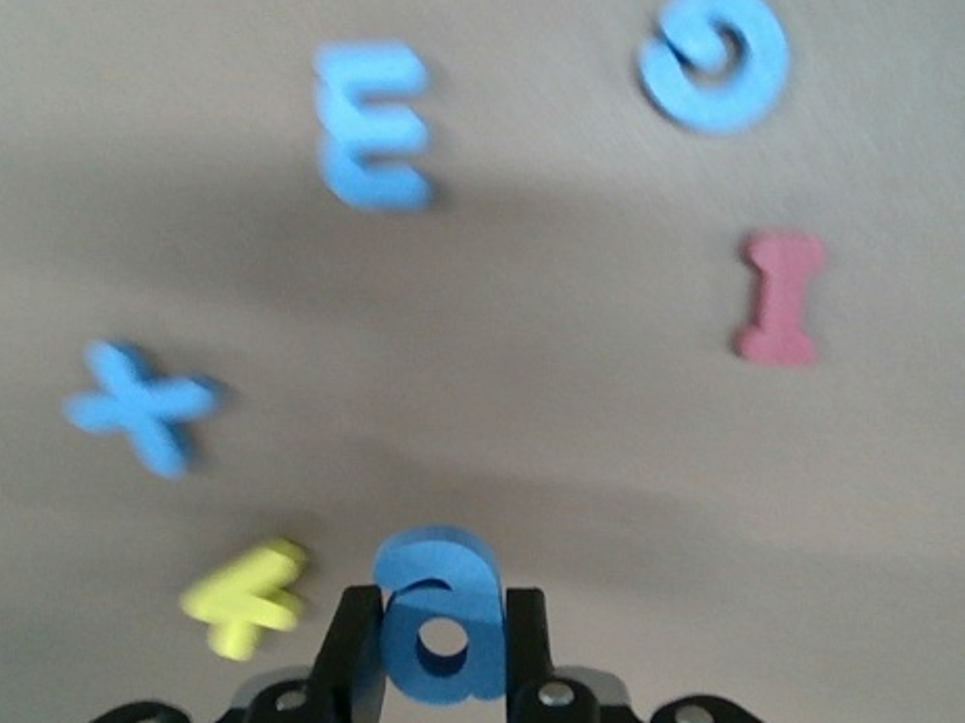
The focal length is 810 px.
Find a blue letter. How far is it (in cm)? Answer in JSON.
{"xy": [440, 574], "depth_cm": 14.8}
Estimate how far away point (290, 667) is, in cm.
23.3
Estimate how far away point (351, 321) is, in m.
0.210
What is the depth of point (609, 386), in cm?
20.9
